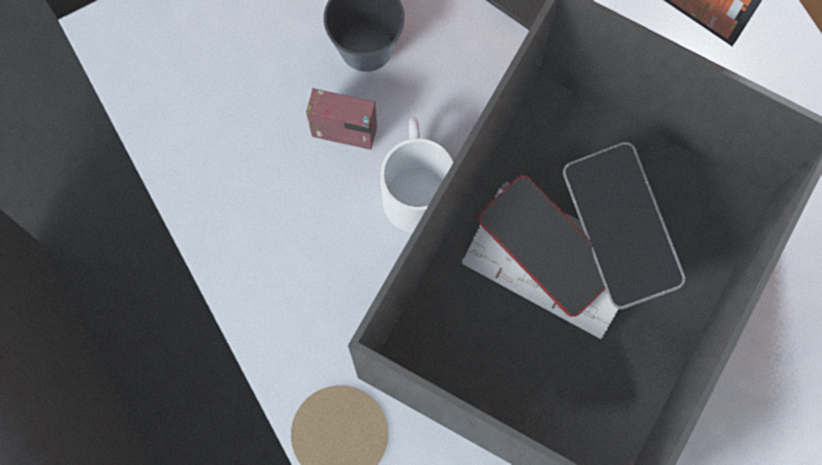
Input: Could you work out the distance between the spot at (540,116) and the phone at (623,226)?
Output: ~0.19 meters
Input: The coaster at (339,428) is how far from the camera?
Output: ~1.33 meters
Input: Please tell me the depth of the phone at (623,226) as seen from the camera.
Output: ~1.29 meters
